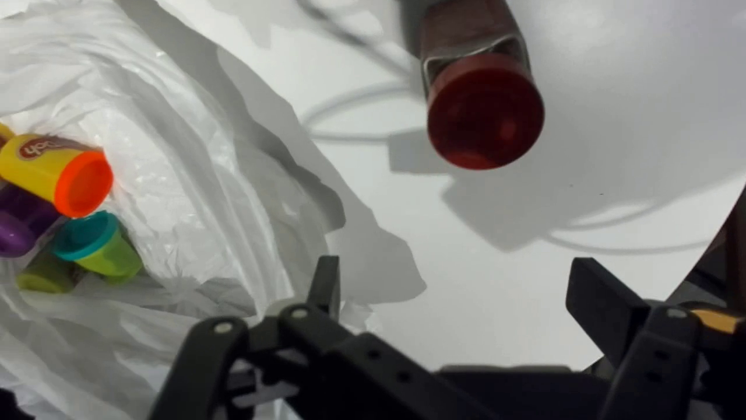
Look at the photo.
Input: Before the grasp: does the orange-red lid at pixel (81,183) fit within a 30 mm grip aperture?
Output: No.
